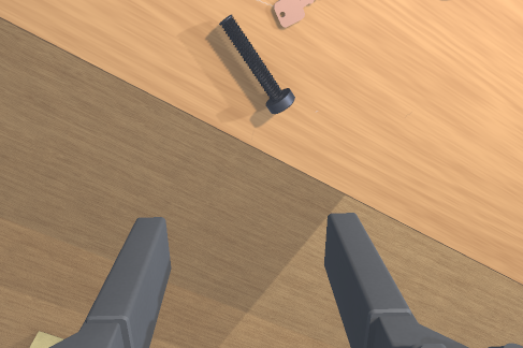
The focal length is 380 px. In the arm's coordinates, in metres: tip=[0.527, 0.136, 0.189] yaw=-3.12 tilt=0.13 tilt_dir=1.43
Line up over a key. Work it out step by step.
Key: at (294, 6)
Going straight down, the gripper lands at: (248, 70)
Error right in the image ≈ 0.034 m
Error up in the image ≈ 0.046 m
Image right, in the arm's axes = (cos(yaw), sin(yaw)) = (cos(-3.12), sin(-3.12)) = (-1.000, -0.022)
Image up, in the arm's axes = (-sin(yaw), cos(yaw)) = (0.022, -1.000)
Move = error right × image right + error up × image up = 0.034 × (-1.000, -0.022) + 0.046 × (0.022, -1.000) = (-0.033, -0.047) m
Goal = tip + move = (0.527, 0.136) + (-0.033, -0.047) = (0.494, 0.089) m
Distance to move = √((-0.033)² + (-0.047)²) = 0.057 m
Lined up before the move (within 0.02 m)? 0.057 ≥ 0.02, so no
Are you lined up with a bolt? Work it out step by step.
Bolt: at (252, 60)
Going straight down, the gripper lands at: (248, 70)
Error right in the image ≈ 0.003 m
Error up in the image ≈ 0.012 m
Image right, in the arm's axes = (cos(yaw), sin(yaw)) = (cos(-3.12), sin(-3.12)) = (-1.000, -0.022)
Image up, in the arm's axes = (-sin(yaw), cos(yaw)) = (0.022, -1.000)
Move = error right × image right + error up × image up = 0.003 × (-1.000, -0.022) + 0.012 × (0.022, -1.000) = (-0.003, -0.012) m
Goal = tip + move = (0.527, 0.136) + (-0.003, -0.012) = (0.524, 0.124) m
Distance to move = √((-0.003)² + (-0.012)²) = 0.012 m
Lined up (within 0.02 m)? 0.012 < 0.02, so yes
